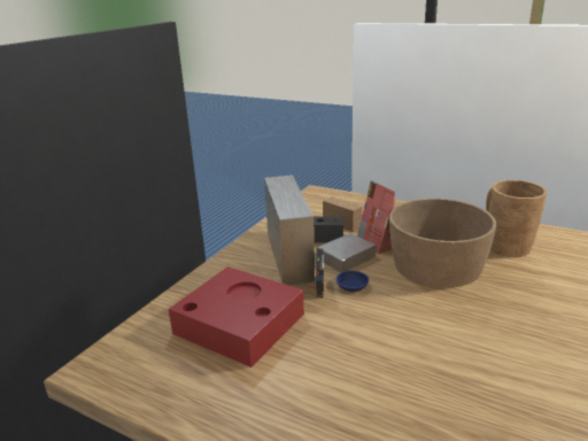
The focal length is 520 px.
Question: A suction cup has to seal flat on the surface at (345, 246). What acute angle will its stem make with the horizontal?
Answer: 90 degrees.

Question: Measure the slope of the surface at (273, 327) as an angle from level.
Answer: 89 degrees.

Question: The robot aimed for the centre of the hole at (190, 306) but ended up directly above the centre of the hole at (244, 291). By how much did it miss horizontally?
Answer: 3 in.

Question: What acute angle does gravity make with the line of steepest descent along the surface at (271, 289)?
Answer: 90 degrees.

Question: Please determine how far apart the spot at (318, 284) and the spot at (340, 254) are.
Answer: 4 in.

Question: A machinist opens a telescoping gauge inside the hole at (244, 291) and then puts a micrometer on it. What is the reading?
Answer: 2 in.

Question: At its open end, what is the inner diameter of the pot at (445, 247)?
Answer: 6 in.

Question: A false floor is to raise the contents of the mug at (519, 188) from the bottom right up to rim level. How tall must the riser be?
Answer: 4 in.

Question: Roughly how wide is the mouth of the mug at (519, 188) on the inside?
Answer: 3 in.

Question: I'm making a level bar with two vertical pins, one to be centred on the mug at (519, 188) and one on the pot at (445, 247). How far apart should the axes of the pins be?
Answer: 6 in.

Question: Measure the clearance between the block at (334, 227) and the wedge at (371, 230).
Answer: 1 in.

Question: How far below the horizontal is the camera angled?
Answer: 26 degrees.

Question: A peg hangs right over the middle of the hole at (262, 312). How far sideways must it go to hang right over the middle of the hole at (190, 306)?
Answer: 4 in.

